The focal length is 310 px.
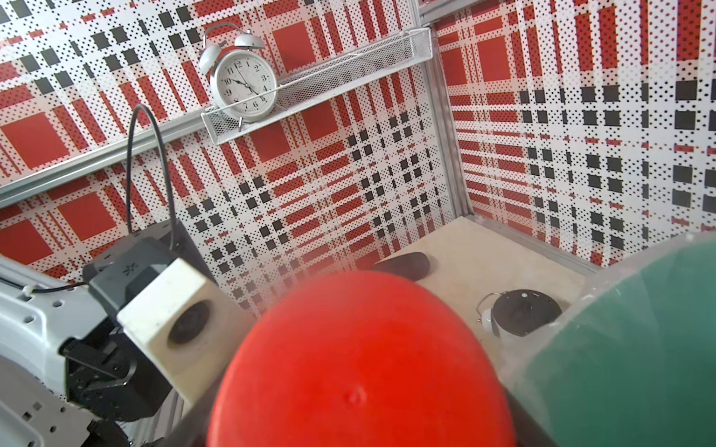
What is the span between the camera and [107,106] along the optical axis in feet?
1.761

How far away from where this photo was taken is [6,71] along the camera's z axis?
47.6cm

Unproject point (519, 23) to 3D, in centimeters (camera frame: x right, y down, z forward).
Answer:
(26.2, -30.4, 50.1)

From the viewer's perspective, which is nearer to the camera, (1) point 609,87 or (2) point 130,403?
(2) point 130,403

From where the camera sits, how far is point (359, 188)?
76.3 cm

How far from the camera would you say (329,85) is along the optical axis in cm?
61.4

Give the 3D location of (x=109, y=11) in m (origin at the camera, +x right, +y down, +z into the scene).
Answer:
(-0.415, -0.331, 0.497)

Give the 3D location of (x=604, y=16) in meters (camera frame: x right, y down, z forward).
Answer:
(0.317, -0.250, 0.399)

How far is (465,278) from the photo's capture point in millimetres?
627

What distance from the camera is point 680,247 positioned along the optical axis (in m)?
0.191

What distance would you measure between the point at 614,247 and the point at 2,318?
767mm

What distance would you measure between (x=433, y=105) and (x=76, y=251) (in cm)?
80.4

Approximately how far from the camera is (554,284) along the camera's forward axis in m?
0.549

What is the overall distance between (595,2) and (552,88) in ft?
0.410

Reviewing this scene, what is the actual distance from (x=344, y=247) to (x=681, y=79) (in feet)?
2.075

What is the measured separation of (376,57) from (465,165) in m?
0.338

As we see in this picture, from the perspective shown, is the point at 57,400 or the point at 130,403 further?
the point at 57,400

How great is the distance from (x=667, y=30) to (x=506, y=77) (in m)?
0.237

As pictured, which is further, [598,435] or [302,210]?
[302,210]

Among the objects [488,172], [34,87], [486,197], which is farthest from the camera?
[486,197]

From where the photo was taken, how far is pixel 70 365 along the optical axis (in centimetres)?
23.5

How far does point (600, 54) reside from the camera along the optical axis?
42.4cm

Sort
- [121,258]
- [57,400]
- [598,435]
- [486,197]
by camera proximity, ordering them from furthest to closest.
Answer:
1. [486,197]
2. [57,400]
3. [598,435]
4. [121,258]
